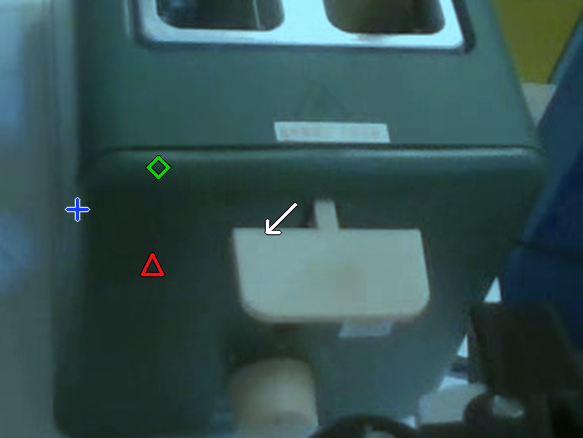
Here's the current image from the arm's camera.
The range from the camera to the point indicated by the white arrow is 0.300 meters.
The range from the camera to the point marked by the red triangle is 0.319 meters.
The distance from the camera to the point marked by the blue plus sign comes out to 0.302 meters.
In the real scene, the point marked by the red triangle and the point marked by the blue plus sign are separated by 0.028 meters, point to point.
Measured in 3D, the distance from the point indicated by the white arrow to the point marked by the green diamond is 0.032 meters.
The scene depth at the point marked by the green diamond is 0.292 meters.
